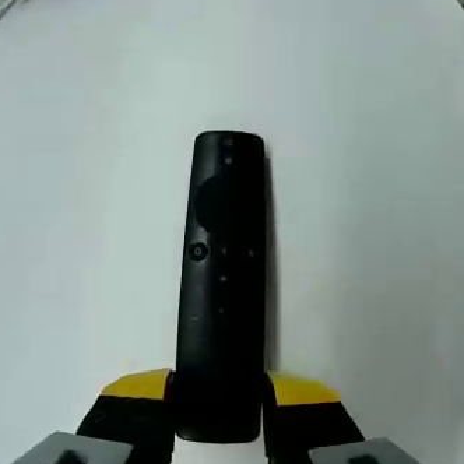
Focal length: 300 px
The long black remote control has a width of 35 mm.
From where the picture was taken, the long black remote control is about 105 mm away.
